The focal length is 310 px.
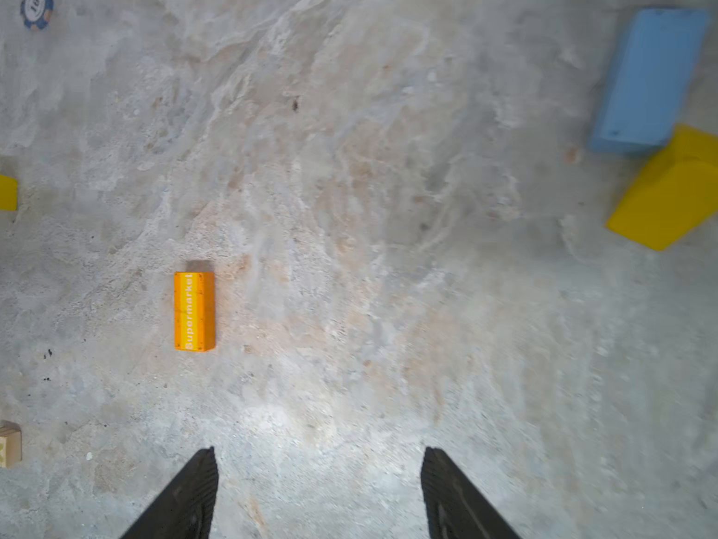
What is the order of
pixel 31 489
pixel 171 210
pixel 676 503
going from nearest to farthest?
pixel 676 503
pixel 171 210
pixel 31 489

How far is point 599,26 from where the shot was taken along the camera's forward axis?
0.666 feet

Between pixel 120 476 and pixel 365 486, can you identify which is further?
pixel 120 476

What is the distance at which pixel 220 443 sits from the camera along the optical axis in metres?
0.236

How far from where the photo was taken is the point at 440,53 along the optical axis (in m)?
0.216

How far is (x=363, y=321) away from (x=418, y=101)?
140 millimetres

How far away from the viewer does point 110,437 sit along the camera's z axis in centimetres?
25.4

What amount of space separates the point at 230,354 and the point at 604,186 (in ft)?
0.869

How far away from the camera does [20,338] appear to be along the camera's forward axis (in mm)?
275

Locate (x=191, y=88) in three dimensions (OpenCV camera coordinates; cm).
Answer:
(-13.7, -13.7, 24.6)

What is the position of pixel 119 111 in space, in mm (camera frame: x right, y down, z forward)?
(-211, -130, 258)

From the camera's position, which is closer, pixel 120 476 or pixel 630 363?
pixel 630 363

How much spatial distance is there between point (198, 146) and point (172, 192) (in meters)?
0.042

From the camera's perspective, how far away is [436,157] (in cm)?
21.5

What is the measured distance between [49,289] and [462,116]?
15.23 inches

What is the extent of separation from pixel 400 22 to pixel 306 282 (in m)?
0.173

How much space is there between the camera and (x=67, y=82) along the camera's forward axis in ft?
0.880

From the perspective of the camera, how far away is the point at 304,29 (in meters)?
0.231

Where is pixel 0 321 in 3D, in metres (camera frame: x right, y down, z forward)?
(-0.380, 0.050, 0.280)

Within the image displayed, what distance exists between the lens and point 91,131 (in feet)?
0.863

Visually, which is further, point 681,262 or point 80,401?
point 80,401

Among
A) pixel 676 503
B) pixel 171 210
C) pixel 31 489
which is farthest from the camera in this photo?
pixel 31 489

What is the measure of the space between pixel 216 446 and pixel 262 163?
215 millimetres
